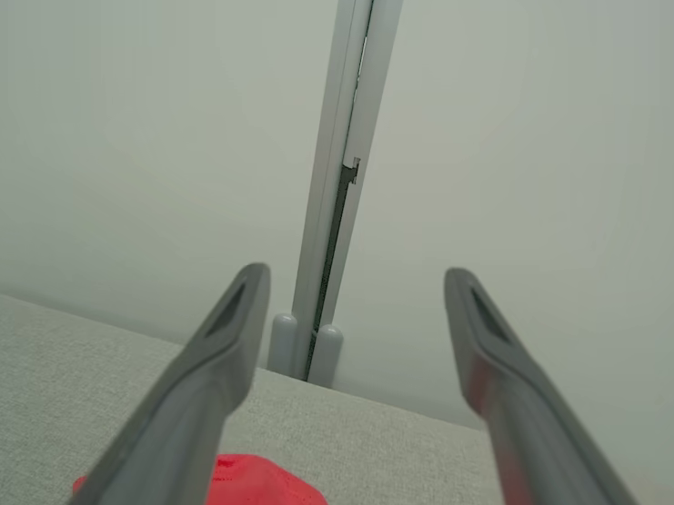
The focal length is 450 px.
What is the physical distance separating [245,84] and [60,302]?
0.51 m

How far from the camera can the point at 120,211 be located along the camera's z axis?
26.64 inches

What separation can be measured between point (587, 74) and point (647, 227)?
0.656 ft

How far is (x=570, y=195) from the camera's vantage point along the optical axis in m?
0.52

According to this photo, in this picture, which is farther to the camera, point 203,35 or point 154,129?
point 154,129

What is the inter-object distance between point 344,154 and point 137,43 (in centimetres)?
29.4

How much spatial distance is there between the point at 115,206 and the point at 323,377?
40.6 centimetres

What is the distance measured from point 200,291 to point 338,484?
0.46 metres

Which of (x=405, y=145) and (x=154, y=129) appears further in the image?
(x=154, y=129)

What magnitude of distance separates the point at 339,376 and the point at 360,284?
0.573 feet

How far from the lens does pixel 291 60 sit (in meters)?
0.54

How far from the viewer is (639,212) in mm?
511

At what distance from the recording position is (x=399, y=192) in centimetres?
57.3

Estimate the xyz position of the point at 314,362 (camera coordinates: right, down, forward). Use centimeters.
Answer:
(-3.5, 17.2, 69.8)

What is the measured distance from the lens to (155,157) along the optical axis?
626mm

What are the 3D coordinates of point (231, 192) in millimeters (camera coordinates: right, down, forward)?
(-144, -84, 623)

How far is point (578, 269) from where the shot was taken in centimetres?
55.7

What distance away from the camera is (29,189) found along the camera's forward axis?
699mm

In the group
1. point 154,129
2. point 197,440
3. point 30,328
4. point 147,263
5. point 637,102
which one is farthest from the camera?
point 147,263

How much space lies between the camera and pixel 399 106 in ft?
1.74

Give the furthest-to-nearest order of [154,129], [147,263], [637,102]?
[147,263] → [154,129] → [637,102]

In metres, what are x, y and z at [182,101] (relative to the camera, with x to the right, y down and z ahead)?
(-0.199, -0.196, 0.585)
